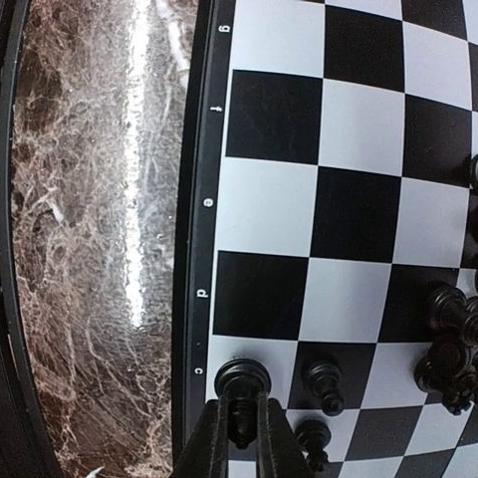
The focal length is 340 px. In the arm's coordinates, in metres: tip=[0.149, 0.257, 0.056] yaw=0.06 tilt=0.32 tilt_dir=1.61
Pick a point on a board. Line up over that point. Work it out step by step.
Board: at (346, 110)
Going straight down, the gripper lands at: (241, 392)
Gap right in the image: about 0.037 m
Gap up in the image: about 0.094 m
Image right, in the arm's axes = (cos(yaw), sin(yaw)) = (cos(0.06), sin(0.06)) = (0.998, 0.060)
Image up, in the arm's axes = (-sin(yaw), cos(yaw)) = (-0.060, 0.998)
Move = gap right * image right + gap up * image up = 0.037 * (0.998, 0.060) + 0.094 * (-0.060, 0.998) = (0.031, 0.096) m
Target = tip + move = (0.149, 0.257) + (0.031, 0.096) = (0.180, 0.353) m
Distance to move = sqrt(0.031^2 + 0.096^2) = 0.101 m
Lined up already (within 0.02 m)? 0.101 >= 0.02, so no
